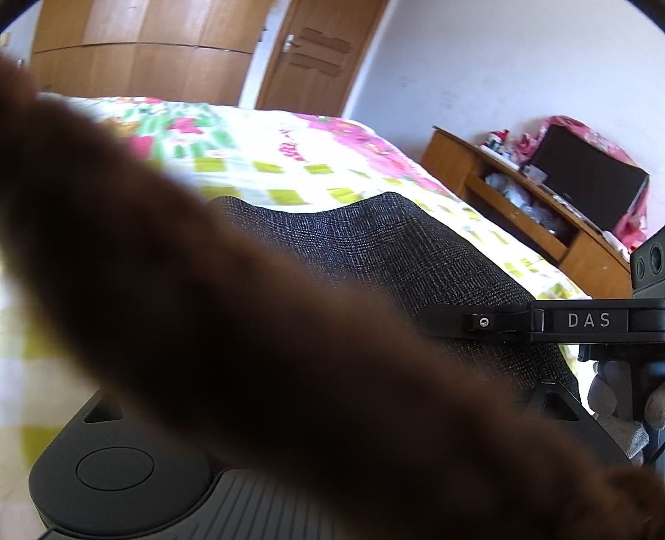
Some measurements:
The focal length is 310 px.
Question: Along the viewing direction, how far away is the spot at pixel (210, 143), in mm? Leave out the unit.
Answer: 562

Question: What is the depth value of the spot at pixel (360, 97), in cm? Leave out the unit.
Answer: 266.6

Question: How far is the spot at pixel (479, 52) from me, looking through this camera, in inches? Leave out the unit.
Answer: 60.9

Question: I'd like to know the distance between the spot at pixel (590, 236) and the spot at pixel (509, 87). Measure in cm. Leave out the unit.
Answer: 123.2

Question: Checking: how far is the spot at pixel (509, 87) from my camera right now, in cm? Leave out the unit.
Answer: 144.3

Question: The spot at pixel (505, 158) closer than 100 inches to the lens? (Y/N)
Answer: Y

